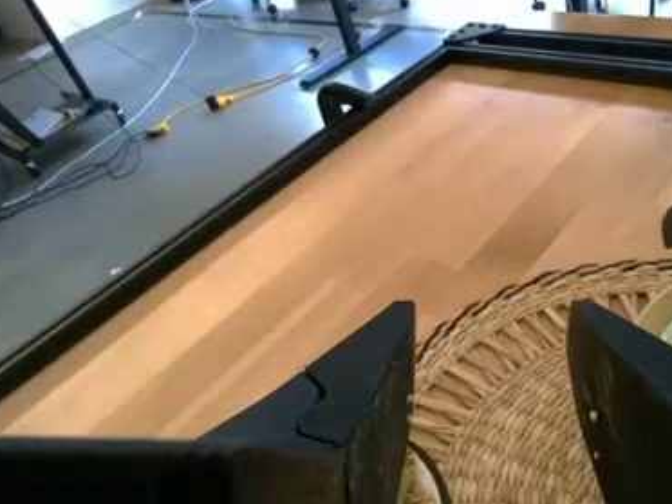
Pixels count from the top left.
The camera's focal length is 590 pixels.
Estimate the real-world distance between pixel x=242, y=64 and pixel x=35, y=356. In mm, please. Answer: Best guess: 3918 mm.
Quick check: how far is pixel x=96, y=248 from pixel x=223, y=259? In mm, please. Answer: approx 2264 mm
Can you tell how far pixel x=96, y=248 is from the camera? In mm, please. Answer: Estimated at 2632 mm.
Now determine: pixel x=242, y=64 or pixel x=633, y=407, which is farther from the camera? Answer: Pixel x=242, y=64 is further away.
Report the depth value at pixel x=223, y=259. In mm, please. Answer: Estimated at 549 mm.
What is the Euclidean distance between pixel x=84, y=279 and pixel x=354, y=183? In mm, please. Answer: I get 2115 mm.
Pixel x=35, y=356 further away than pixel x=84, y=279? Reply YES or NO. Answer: NO
